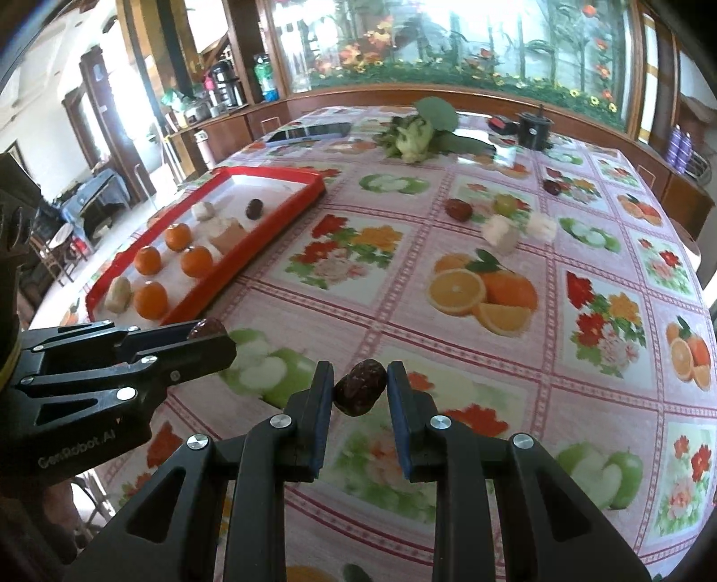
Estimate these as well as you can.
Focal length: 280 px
### In the actual world, the red-rimmed white tray seen at (277,189) is how far from the wrinkled dark date seen at (359,388)? Tell me briefly.
approx 307 millimeters

### I'd like the real length of the wrinkled dark date seen at (359,388), please. Tell me briefly.
I'd say 26 millimeters.

### the wrinkled dark date seen at (359,388) how wide
Tell me briefly.
Just about 17 millimeters.

### Between the dark fruit seen at (459,211) and the red-rimmed white tray seen at (277,189), which is nearer the lens? Tell me briefly.
Pretty sure it's the dark fruit.

